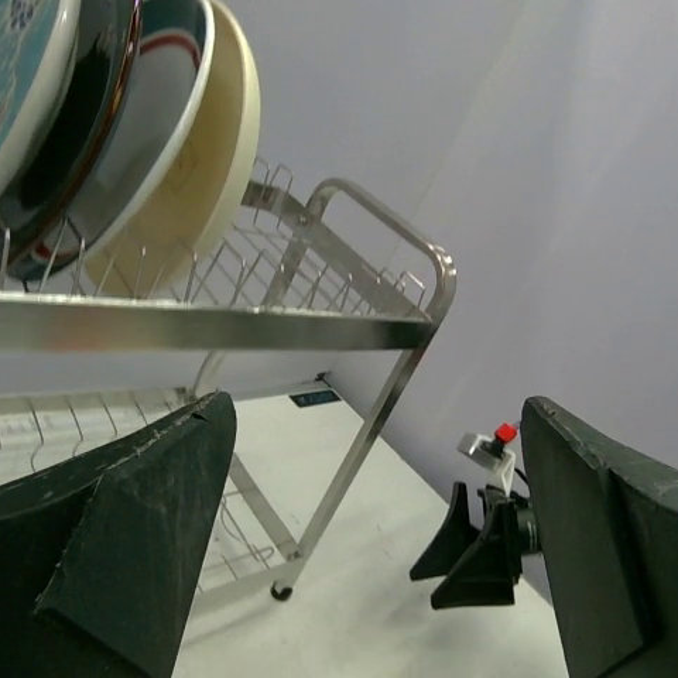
**Looking at the image, does the plate seen at x=12, y=43 sit to the right of the end effector? Reply YES or NO.**
NO

**How far must the jaws travel forward to reach the level of the plate seen at x=12, y=43 in millimeters? Leave out the unit.**
175

